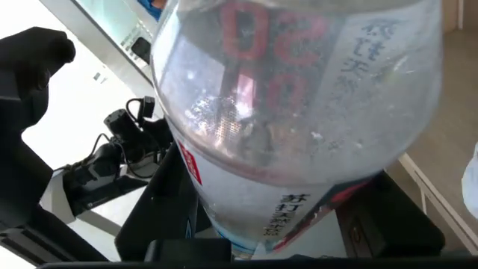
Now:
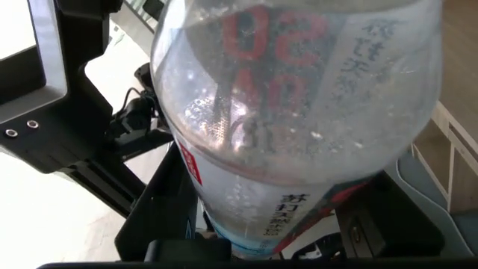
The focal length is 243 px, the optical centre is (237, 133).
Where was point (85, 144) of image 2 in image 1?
[16, 211]
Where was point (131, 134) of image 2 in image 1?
[98, 181]
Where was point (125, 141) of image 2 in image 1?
[92, 188]
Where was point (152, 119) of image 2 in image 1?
[121, 165]
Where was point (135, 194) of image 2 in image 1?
[78, 258]
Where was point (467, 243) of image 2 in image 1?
out of view
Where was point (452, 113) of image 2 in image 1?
[415, 158]
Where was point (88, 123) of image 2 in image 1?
[22, 189]
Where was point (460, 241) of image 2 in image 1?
out of view
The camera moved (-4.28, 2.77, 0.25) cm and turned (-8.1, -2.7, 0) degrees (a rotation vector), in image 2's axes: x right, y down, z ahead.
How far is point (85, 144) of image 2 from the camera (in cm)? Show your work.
In image 1: (16, 211)
Lens distortion: small
With the camera's turn undone = (16, 211) rotated by (8.1, 2.7, 0) degrees = (43, 172)
Shift in x = 43 − 85 = -42 px
Pixels from centre = 43 − 237 = -194 px
Depth = (focal length × move right − pixels from centre × move ahead) ÷ shift = (243 × (-4.28) − (-194) × 0.25) ÷ (-42) = (-1040.04 − (-48.5)) ÷ (-42) = -991.54 ÷ (-42) = 23.6 cm
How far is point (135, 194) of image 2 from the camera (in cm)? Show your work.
In image 1: (78, 258)
Lens distortion: small
With the camera's turn undone = (78, 258) rotated by (8.1, 2.7, 0) degrees = (102, 214)
Shift in x = 102 − 135 = -33 px
Pixels from centre = 102 − 237 = -135 px
Depth = (focal length × move right − pixels from centre × move ahead) ÷ shift = (243 × (-4.28) − (-135) × 0.25) ÷ (-33) = (-1040.04 − (-33.75)) ÷ (-33) = -1006.29 ÷ (-33) = 30.5 cm
